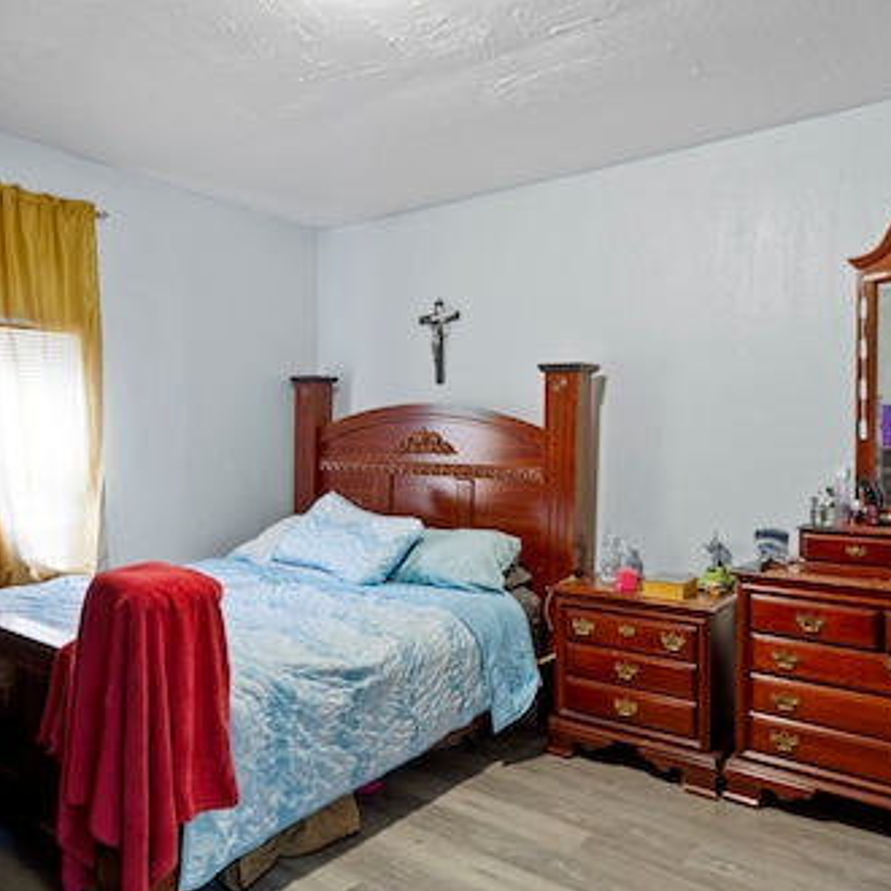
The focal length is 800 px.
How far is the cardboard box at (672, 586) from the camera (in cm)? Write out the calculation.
Edges: (641, 588), (697, 588)
Actual span ≈ 21.7 cm
Span in the image = 697 − 641 = 56 px
Depth = focal length × actual span ÷ span in the image = 800 × 21.7 ÷ 56 = 310.0 cm
